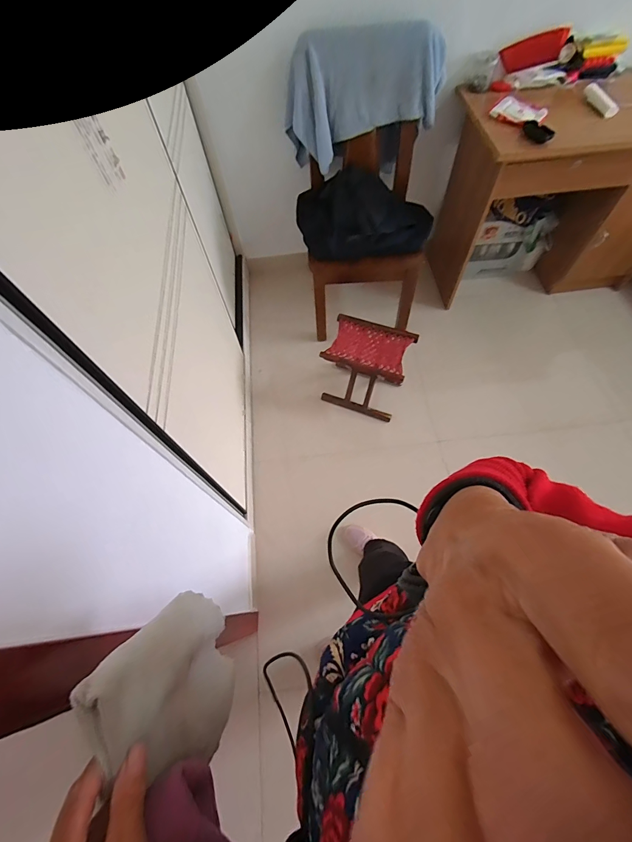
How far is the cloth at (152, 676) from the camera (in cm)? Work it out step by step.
Edge pixels: (203, 595), (107, 783)
Real span: about 19.5 cm
Span in the image = sqrt((203 - 107)^2 + (783 - 595)^2) = 211 px
Focal length: about 360 px
Depth = focal length * real span / span in the image = 360 * 19.5 / 211 = 33.3 cm
